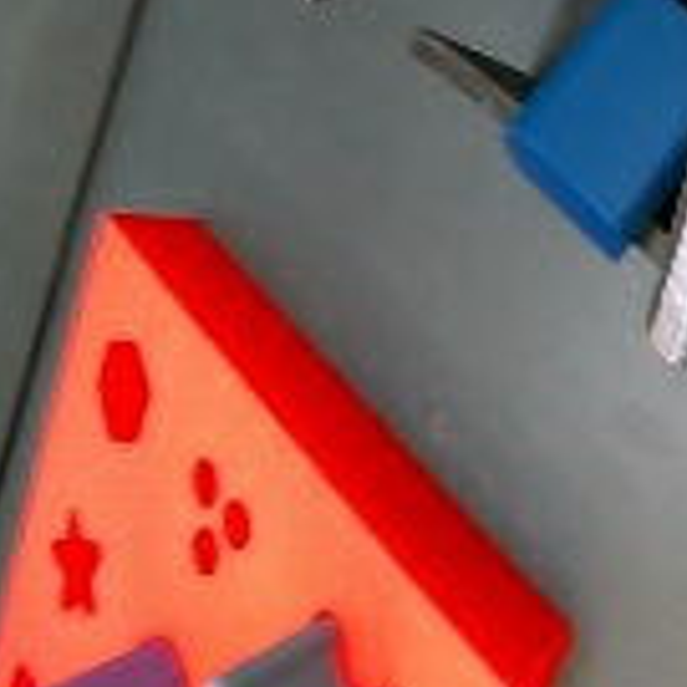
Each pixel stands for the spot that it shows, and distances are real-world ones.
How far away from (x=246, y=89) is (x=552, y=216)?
0.526 ft

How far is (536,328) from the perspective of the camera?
0.281 meters

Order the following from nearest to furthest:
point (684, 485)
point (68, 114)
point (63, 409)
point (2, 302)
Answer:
point (684, 485) < point (63, 409) < point (68, 114) < point (2, 302)

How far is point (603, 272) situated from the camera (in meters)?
0.265

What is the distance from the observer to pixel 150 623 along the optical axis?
34.7cm

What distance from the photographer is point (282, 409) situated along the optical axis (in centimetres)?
30.3

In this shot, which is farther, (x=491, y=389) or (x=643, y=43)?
(x=491, y=389)

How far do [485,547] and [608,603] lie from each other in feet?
0.151

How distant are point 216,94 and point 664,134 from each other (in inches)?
9.63

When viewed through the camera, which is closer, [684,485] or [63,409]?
[684,485]

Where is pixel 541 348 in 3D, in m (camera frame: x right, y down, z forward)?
(0.071, 0.001, 0.280)

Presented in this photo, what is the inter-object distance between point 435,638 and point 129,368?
0.182m

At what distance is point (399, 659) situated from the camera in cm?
26.5

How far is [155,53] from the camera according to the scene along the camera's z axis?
41.1 centimetres

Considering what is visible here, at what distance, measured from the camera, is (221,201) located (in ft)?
1.258

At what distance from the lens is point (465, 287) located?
0.300 metres

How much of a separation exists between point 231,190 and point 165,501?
0.365 ft

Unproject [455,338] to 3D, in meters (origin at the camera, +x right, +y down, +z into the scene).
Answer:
(0.043, -0.002, 0.304)

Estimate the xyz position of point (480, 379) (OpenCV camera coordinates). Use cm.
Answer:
(5.2, 1.0, 29.7)

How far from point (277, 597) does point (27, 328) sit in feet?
0.801

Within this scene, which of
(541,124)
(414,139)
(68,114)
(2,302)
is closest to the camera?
(541,124)

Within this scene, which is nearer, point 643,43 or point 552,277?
point 643,43

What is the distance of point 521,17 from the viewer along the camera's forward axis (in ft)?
0.917
